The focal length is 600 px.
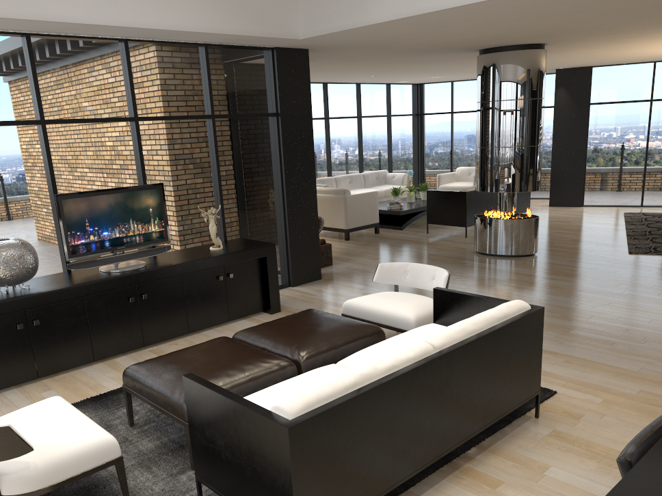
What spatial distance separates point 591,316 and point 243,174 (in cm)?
393

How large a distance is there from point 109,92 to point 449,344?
421cm

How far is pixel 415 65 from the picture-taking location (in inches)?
396

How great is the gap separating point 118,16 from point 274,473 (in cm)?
412

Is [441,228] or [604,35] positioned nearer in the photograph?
[604,35]

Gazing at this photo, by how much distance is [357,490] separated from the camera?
2637mm

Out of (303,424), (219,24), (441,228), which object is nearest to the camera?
(303,424)

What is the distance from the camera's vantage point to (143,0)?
520 centimetres

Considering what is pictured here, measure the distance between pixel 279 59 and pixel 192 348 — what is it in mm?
3995

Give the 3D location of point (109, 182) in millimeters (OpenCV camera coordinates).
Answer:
(-2099, -612, 5792)

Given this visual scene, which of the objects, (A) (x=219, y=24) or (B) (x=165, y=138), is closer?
(A) (x=219, y=24)

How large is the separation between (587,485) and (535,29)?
5038 millimetres

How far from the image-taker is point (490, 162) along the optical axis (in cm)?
827

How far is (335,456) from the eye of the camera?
8.24 ft

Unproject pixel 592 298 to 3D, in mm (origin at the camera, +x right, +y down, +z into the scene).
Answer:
(2745, 528, 6306)

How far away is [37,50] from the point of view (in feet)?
17.3

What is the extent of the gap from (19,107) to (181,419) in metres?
3.35

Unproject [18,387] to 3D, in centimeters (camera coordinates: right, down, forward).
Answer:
(-248, 111, 472)

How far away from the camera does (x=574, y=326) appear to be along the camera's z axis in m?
5.48

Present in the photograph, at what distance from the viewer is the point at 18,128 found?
522cm

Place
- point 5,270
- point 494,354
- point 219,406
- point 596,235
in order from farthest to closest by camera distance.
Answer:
1. point 596,235
2. point 5,270
3. point 494,354
4. point 219,406

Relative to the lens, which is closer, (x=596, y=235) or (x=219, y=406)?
(x=219, y=406)

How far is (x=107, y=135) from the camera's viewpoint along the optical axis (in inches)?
226
